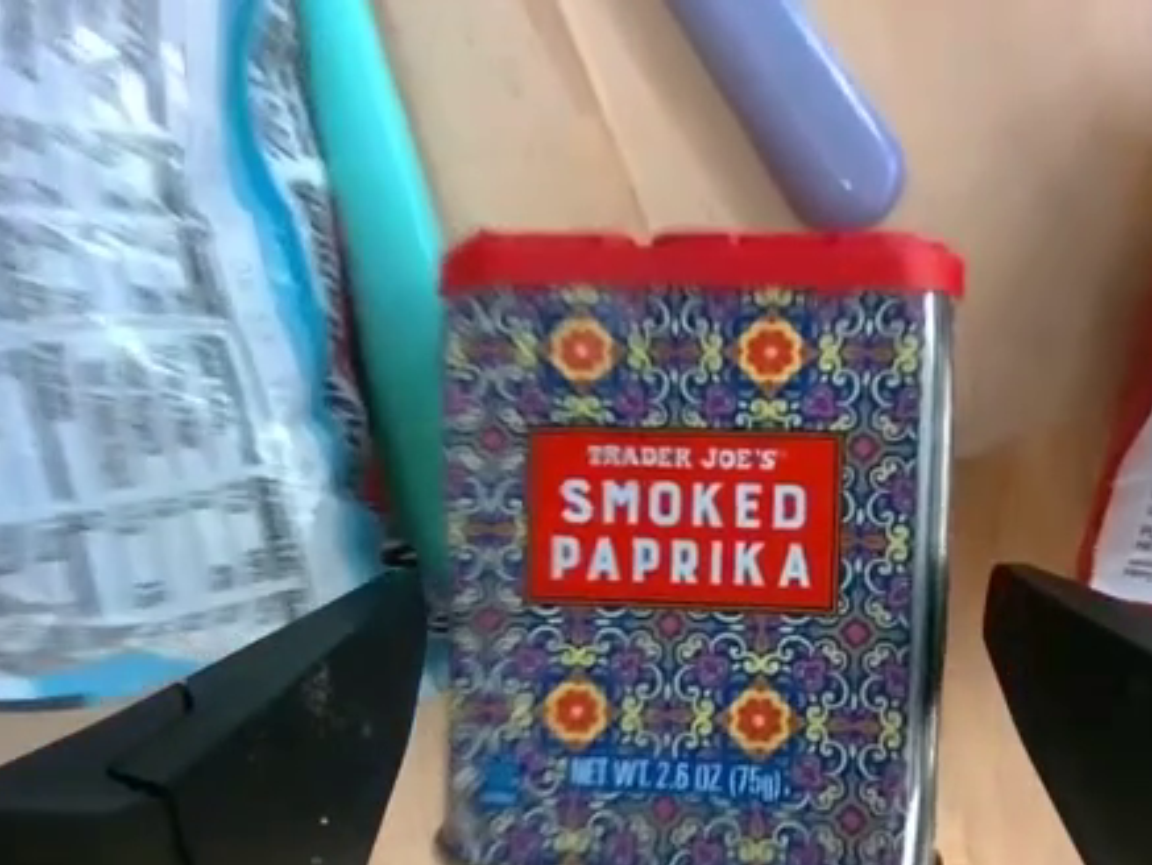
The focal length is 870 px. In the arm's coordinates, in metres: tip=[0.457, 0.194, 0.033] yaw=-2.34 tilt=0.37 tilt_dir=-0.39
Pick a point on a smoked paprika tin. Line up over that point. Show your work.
Smoked paprika tin: at (697, 381)
Spot straight below the gripper: (729, 615)
Error right in the image ≈ -0.004 m
Error up in the image ≈ 0.028 m
Image right, in the arm's axes = (cos(yaw), sin(yaw)) = (cos(-2.34), sin(-2.34)) = (-0.696, -0.718)
Image up, in the arm's axes = (-sin(yaw), cos(yaw)) = (0.718, -0.696)
Move = error right · image right + error up · image up = -0.004 · (-0.696, -0.718) + 0.028 · (0.718, -0.696) = (0.023, -0.017) m
New position = tip + move = (0.457, 0.194) + (0.023, -0.017) = (0.480, 0.177) m
Distance to move = √(0.023² + (-0.017)²) = 0.029 m
Lined up already (within 0.02 m)? 0.029 ≥ 0.02, so no
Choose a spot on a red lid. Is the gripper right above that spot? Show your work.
Red lid: at (868, 259)
Spot straight below the gripper: (729, 615)
Error right in the image ≈ 0.016 m
Error up in the image ≈ 0.042 m
Image right, in the arm's axes = (cos(yaw), sin(yaw)) = (cos(-2.34), sin(-2.34)) = (-0.696, -0.718)
Image up, in the arm's axes = (-sin(yaw), cos(yaw)) = (0.718, -0.696)
Move = error right · image right + error up · image up = 0.016 · (-0.696, -0.718) + 0.042 · (0.718, -0.696) = (0.019, -0.041) m
New position = tip + move = (0.457, 0.194) + (0.019, -0.041) = (0.476, 0.153) m
Distance to move = √(0.019² + (-0.041)²) = 0.045 m
Lined up (within 0.02 m)? 0.045 ≥ 0.02, so no
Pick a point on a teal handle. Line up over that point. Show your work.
Teal handle: at (394, 238)
Spot straight below the gripper: (729, 615)
Error right in the image ≈ -0.056 m
Error up in the image ≈ 0.055 m
Image right, in the arm's axes = (cos(yaw), sin(yaw)) = (cos(-2.34), sin(-2.34)) = (-0.696, -0.718)
Image up, in the arm's axes = (-sin(yaw), cos(yaw)) = (0.718, -0.696)
Move = error right · image right + error up · image up = -0.056 · (-0.696, -0.718) + 0.055 · (0.718, -0.696) = (0.078, 0.002) m
New position = tip + move = (0.457, 0.194) + (0.078, 0.002) = (0.535, 0.196) m
Distance to move = √(0.078² + 0.002²) = 0.078 m
Lined up already (within 0.02 m)? 0.078 ≥ 0.02, so no
